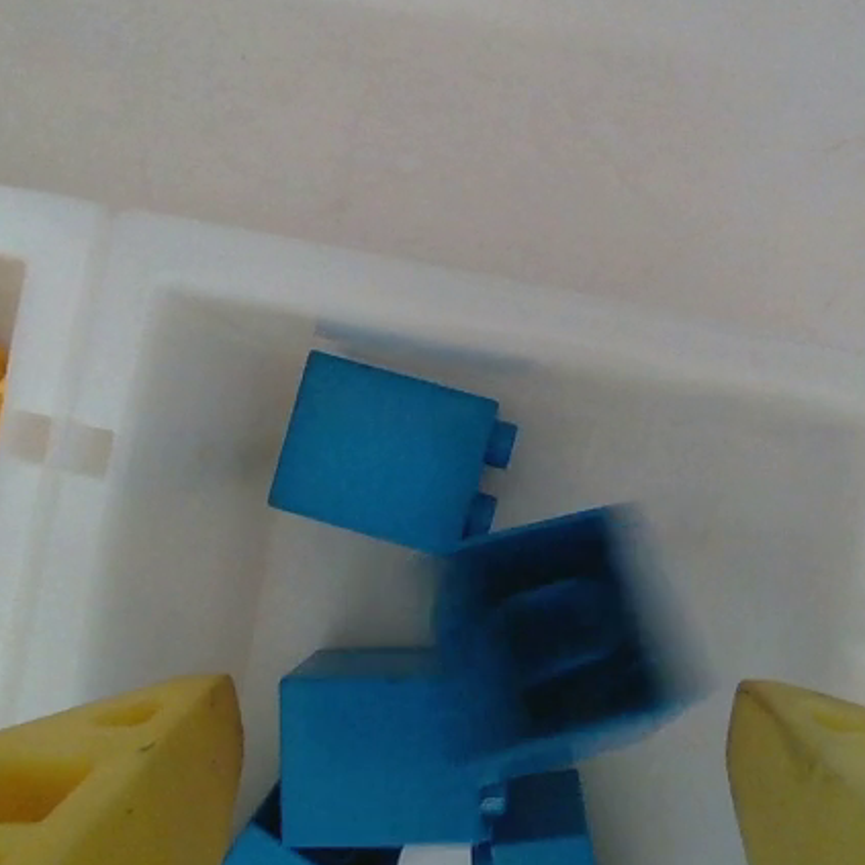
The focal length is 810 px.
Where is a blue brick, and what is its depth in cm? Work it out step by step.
Position in the image: (371, 776)
Opposite edges: (280, 750), (446, 745)
Size in the image = sqrt((446 - 280)^2 + (750 - 745)^2) = 166 px
Physical size ≈ 3.2 cm
Depth = focal length * physical size / size in the image = 810 * 3.2 / 166 = 15.6 cm
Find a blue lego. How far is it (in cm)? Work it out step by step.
Position in the image: (385, 454)
Opposite edges: (288, 427), (479, 481)
Size in the image = sqrt((479 - 288)^2 + (481 - 427)^2) = 198 px
Physical size ≈ 3.8 cm
Depth = focal length * physical size / size in the image = 810 * 3.8 / 198 = 15.5 cm
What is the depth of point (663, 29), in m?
0.188
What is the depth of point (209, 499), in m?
0.145
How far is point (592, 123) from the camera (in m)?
0.189
